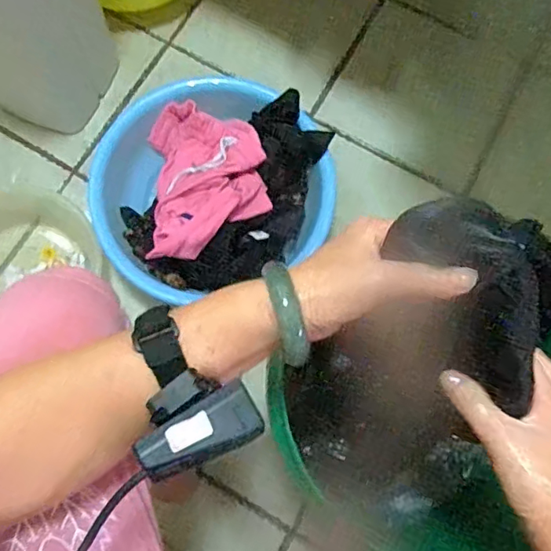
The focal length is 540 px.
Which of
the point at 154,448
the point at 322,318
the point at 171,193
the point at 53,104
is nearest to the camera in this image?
the point at 154,448

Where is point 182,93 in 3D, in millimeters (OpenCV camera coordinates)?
(-146, -286, 828)

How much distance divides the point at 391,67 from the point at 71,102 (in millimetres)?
573

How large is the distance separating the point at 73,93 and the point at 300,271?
0.759 meters

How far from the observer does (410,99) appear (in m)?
0.958

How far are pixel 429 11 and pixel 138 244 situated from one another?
0.657 metres

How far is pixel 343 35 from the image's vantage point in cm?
98.1

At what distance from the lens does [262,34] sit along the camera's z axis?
990 mm

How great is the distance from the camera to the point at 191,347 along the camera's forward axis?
0.321 metres

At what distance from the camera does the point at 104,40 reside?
2.937 ft

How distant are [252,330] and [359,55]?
0.794 m

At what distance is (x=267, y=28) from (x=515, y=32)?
42.8cm

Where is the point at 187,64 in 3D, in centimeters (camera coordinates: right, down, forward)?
(-16.2, -38.6, 96.6)

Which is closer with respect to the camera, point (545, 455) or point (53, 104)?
point (545, 455)

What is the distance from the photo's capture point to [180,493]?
78.4 cm

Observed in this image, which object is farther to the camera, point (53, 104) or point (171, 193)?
point (53, 104)

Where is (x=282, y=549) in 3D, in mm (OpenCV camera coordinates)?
(8, 392, 804)

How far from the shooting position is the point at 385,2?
0.971 m

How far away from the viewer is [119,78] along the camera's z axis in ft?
3.130

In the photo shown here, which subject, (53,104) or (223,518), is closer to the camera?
(223,518)

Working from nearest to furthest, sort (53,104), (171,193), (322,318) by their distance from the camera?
1. (322,318)
2. (171,193)
3. (53,104)

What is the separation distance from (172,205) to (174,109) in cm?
16.9

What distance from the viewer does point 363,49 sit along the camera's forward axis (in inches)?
38.35
